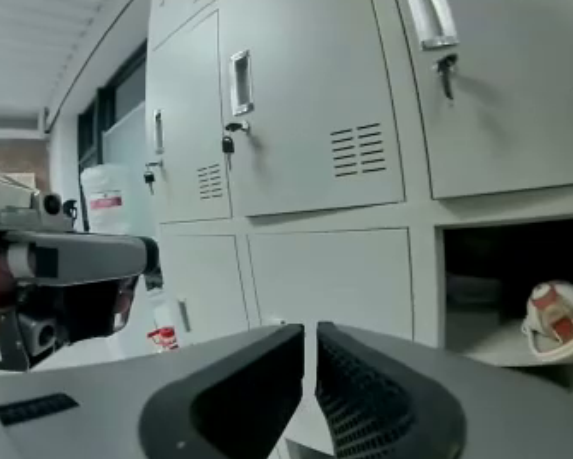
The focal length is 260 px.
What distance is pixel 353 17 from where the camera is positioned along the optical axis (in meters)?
0.264

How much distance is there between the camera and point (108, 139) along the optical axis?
2.491 m

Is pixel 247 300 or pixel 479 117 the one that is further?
pixel 247 300

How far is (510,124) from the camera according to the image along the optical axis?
0.620ft

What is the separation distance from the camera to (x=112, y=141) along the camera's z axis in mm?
2438

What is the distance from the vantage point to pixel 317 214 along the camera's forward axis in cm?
35.3

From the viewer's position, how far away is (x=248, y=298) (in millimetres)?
468

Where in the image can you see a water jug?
[105, 206]

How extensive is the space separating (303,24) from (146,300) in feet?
5.770

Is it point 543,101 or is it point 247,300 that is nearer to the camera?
point 543,101

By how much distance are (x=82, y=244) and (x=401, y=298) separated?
0.332 metres

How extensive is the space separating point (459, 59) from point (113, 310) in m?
0.399

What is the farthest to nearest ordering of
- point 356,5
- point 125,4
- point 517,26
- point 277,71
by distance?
point 125,4 > point 277,71 > point 356,5 > point 517,26

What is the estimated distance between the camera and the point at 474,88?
199 mm

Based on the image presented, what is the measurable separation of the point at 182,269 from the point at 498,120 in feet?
2.050

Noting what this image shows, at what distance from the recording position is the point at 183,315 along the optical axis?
616 millimetres

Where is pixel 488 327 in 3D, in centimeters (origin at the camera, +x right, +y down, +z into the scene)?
(33.5, 17.8, 35.8)

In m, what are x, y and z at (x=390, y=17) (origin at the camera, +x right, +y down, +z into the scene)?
(0.125, -0.258, 0.239)
